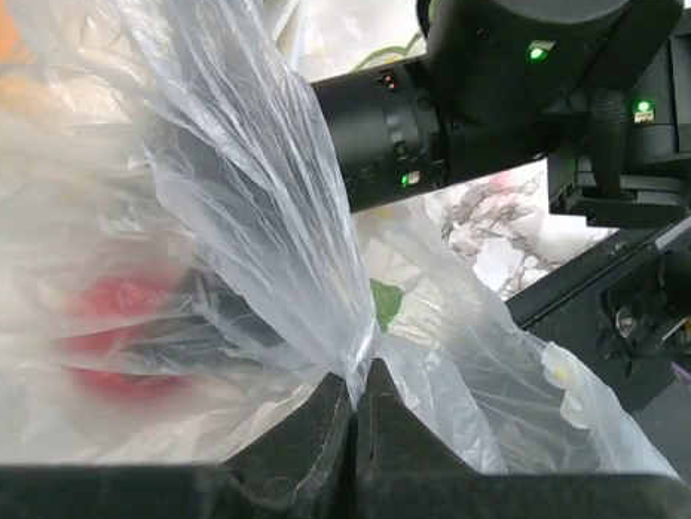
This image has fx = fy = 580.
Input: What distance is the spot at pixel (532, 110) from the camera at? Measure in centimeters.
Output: The depth of the spot at pixel (532, 110) is 20.9 cm.
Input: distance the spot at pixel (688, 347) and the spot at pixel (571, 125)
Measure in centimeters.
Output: The segment joining the spot at pixel (688, 347) and the spot at pixel (571, 125) has a length of 42.7 cm.
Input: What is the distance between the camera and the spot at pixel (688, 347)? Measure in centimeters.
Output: The photo places the spot at pixel (688, 347) at a depth of 54.3 cm.
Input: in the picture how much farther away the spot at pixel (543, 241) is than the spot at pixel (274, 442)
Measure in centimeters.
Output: The camera's distance to the spot at pixel (543, 241) is greater than its distance to the spot at pixel (274, 442) by 40.8 cm.
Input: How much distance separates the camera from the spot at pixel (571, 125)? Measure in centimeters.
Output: In this image, the depth of the spot at pixel (571, 125) is roughly 22.5 cm.
